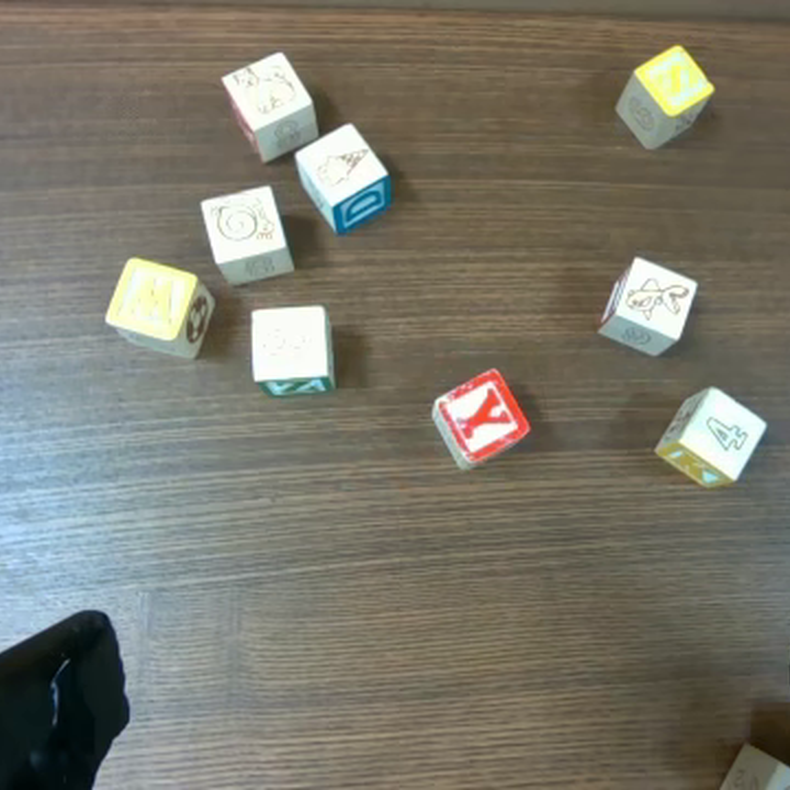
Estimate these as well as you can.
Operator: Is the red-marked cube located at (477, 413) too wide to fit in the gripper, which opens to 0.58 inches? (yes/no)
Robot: Yes
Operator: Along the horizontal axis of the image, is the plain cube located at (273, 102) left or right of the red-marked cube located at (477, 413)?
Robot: Left
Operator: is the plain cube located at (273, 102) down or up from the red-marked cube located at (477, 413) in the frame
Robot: Up
